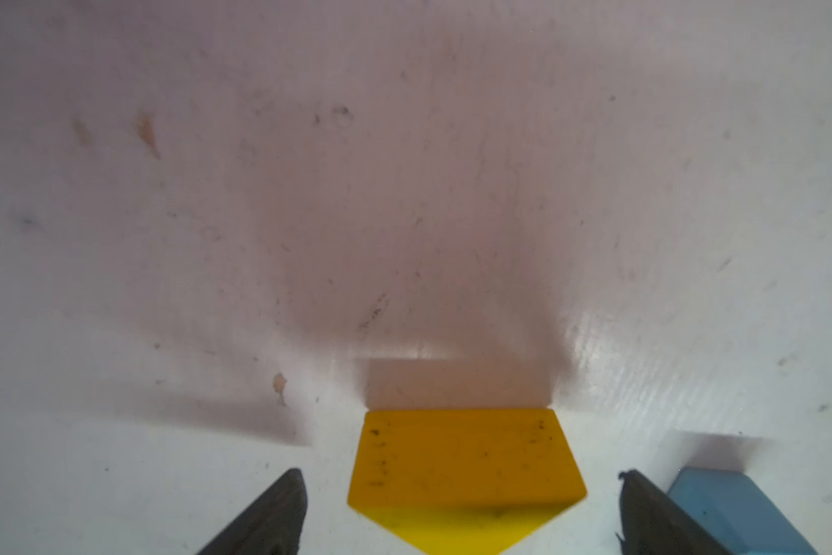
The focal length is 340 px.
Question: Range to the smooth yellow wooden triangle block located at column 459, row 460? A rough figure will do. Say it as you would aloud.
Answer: nine centimetres

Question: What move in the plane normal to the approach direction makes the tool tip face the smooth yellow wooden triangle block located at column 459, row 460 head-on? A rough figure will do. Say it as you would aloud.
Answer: zero centimetres right, one centimetre up

